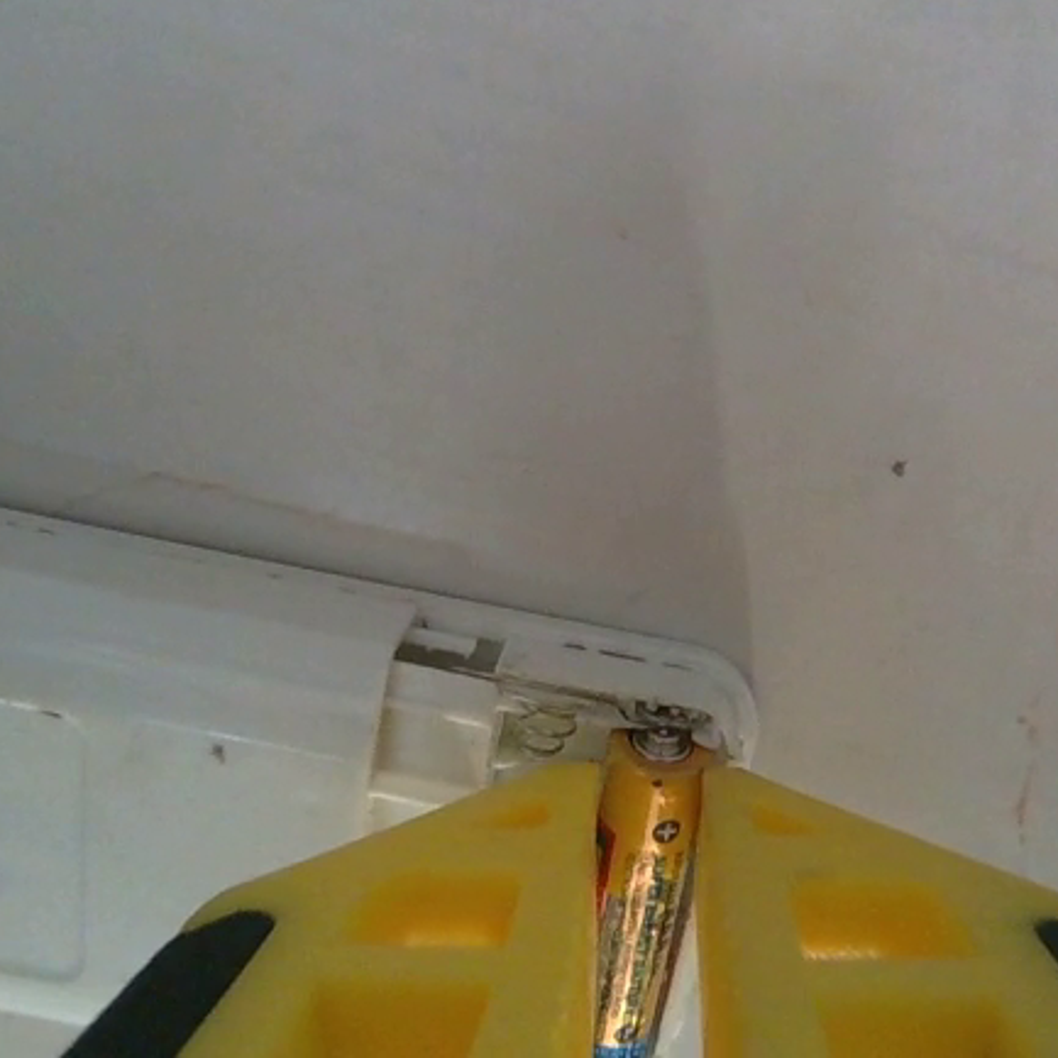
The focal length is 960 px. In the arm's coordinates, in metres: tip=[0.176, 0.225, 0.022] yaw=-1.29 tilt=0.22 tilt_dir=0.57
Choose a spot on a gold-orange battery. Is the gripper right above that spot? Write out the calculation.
Gold-orange battery: pixel (648, 888)
Going straight down, the gripper lands at: (654, 814)
Error right in the picture: about 0.000 m
Error up in the picture: about -0.005 m
Picture right, in the arm's axes = (cos(yaw), sin(yaw)) = (cos(-1.29), sin(-1.29)) = (0.277, -0.961)
Picture up, in the arm's axes = (-sin(yaw), cos(yaw)) = (0.961, 0.277)
Move = error right * picture right + error up * picture up = 0.000 * (0.277, -0.961) + (-0.005) * (0.961, 0.277) = (-0.005, -0.001) m
New position = tip + move = (0.176, 0.225) + (-0.005, -0.001) = (0.171, 0.224) m
Length of the move = sqrt((-0.005)^2 + (-0.001)^2) = 0.005 m
Lined up (within 0.02 m)? 0.005 < 0.02, so yes
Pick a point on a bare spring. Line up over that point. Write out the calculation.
Bare spring: pixel (533, 734)
Going straight down, the gripper lands at: (654, 814)
Error right in the picture: about -0.012 m
Error up in the picture: about 0.010 m
Picture right, in the arm's axes = (cos(yaw), sin(yaw)) = (cos(-1.29), sin(-1.29)) = (0.277, -0.961)
Picture up, in the arm's axes = (-sin(yaw), cos(yaw)) = (0.961, 0.277)
Move = error right * picture right + error up * picture up = -0.012 * (0.277, -0.961) + 0.010 * (0.961, 0.277) = (0.006, 0.014) m
New position = tip + move = (0.176, 0.225) + (0.006, 0.014) = (0.182, 0.239) m
Length of the move = sqrt(0.006^2 + 0.014^2) = 0.015 m
Lined up before moving (within 0.02 m)? 0.015 < 0.02, so yes
